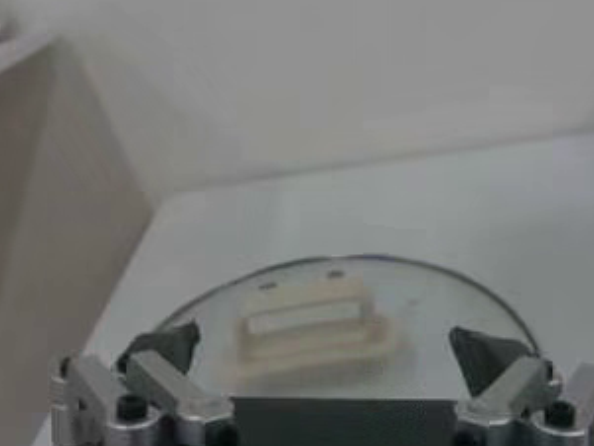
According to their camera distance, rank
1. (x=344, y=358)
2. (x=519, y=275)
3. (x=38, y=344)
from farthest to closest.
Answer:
(x=38, y=344), (x=519, y=275), (x=344, y=358)

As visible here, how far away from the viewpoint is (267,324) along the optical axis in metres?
0.404

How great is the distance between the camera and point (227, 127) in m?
0.699

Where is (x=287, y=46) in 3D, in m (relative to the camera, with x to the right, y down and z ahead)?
(-0.010, -0.180, 0.654)

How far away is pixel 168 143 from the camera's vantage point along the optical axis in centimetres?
71.2

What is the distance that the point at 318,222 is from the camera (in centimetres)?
60.8

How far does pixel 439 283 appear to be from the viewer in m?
0.488

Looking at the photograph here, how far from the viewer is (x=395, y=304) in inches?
18.66

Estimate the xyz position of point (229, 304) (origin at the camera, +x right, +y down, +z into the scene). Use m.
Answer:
(-0.052, 0.062, 0.507)

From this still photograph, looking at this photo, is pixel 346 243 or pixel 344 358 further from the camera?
pixel 346 243

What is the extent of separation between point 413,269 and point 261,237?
0.159 m

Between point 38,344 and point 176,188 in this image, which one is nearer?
point 176,188

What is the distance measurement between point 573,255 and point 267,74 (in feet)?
1.142

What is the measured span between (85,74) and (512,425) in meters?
0.626

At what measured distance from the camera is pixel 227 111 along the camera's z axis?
690mm

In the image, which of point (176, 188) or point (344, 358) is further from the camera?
point (176, 188)

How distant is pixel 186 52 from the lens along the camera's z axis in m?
0.663

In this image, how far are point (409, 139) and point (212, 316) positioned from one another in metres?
0.311

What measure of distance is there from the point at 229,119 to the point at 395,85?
0.180 metres

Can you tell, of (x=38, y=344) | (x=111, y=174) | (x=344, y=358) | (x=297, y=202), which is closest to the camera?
(x=344, y=358)

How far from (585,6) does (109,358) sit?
0.538m

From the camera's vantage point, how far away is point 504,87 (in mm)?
660

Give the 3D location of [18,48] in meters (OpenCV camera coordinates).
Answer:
(-0.257, -0.161, 0.590)
